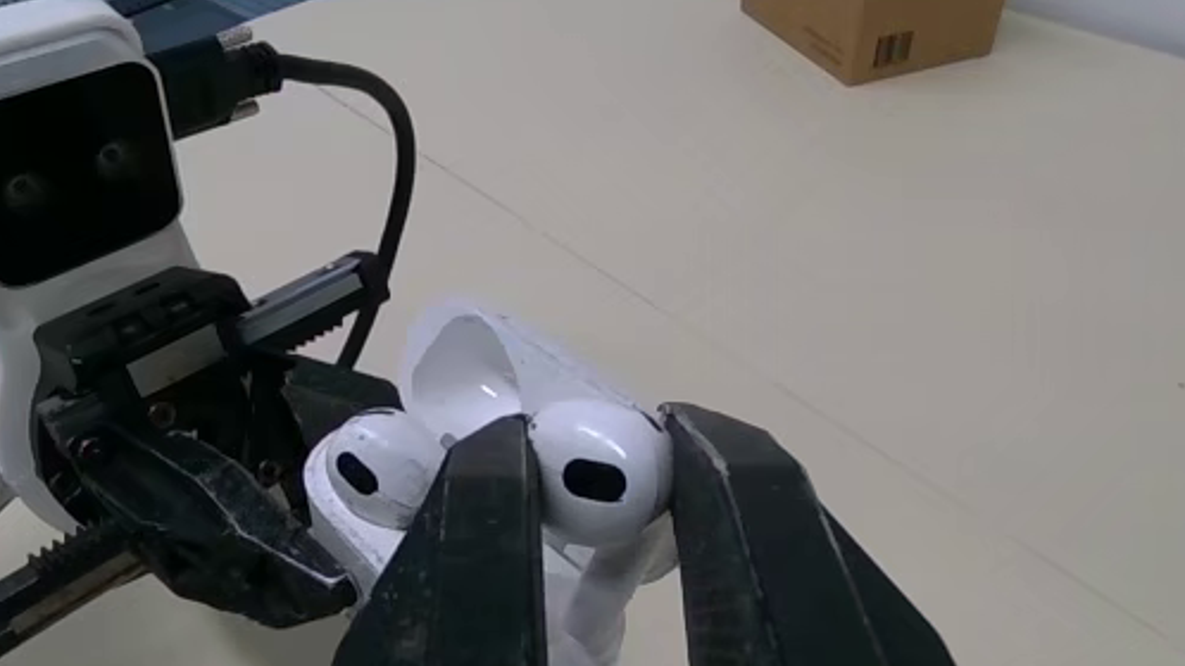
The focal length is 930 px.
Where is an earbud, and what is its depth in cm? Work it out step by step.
Position in the image: (386, 457)
Endpoints: (354, 515), (404, 415)
Span in the image = √((404 - 354)² + (515 - 415)²) = 112 px
Actual span ≈ 1.7 cm
Depth = focal length · actual span / span in the image = 930 · 1.7 / 112 = 14.1 cm
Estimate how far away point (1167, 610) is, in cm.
29.6
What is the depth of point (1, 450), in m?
0.196
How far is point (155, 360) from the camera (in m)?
0.187
